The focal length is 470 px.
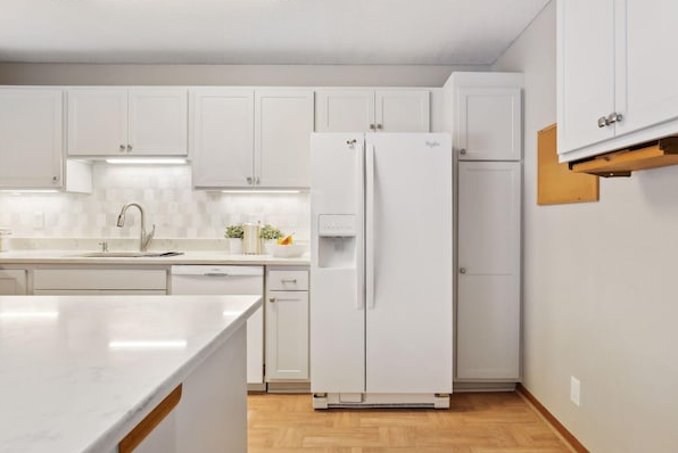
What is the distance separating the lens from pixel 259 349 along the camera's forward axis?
3.17 metres

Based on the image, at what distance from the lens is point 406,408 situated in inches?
117

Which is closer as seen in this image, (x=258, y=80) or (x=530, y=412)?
(x=530, y=412)

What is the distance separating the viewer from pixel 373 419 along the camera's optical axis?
283cm

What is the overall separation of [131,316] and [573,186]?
2159 millimetres

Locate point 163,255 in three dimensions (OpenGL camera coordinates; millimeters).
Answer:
(-1305, -216, -3482)

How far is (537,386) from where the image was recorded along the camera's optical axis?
2.92 metres

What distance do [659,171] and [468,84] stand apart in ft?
5.40

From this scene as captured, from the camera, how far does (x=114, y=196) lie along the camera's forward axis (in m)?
3.77

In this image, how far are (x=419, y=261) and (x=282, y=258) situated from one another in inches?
37.1

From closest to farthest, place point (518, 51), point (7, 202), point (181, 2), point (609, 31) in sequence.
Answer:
1. point (609, 31)
2. point (181, 2)
3. point (518, 51)
4. point (7, 202)

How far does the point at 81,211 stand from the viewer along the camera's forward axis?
3.78 metres

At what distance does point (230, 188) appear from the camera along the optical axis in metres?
3.45

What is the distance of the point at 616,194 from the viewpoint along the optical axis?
6.72 feet

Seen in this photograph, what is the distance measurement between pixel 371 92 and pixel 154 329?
2714mm

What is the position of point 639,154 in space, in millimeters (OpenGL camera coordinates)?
(898, 215, -1388)

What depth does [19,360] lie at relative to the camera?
845 mm

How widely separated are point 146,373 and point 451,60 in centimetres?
344

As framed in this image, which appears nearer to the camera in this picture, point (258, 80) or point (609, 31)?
point (609, 31)

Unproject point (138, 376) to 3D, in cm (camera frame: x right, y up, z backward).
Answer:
(-33, -25, -78)

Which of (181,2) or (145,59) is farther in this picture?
(145,59)

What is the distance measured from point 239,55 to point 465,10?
1687 mm

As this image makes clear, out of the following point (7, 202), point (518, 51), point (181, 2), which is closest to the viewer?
point (181, 2)
